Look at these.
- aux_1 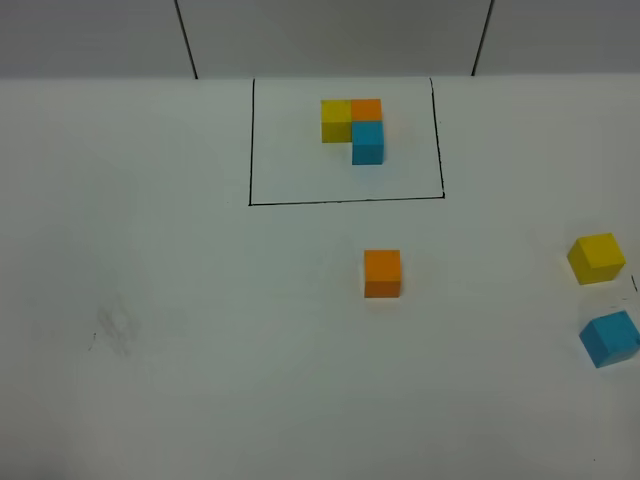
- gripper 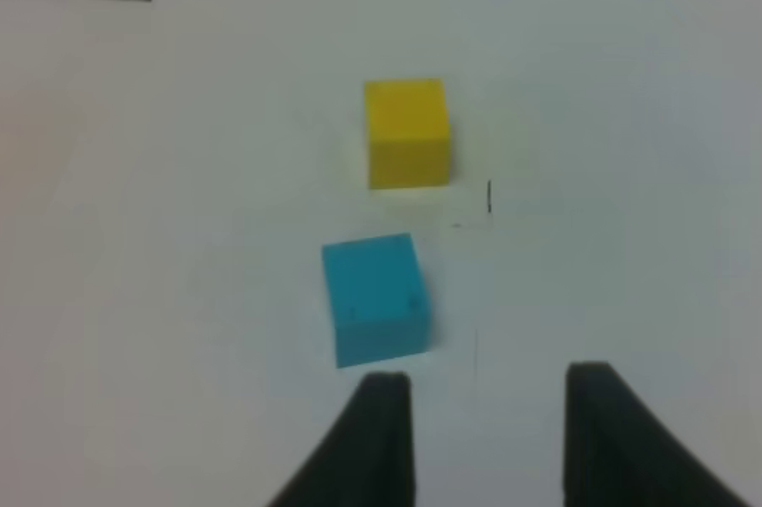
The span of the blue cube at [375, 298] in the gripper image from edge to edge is 4.1 cm.
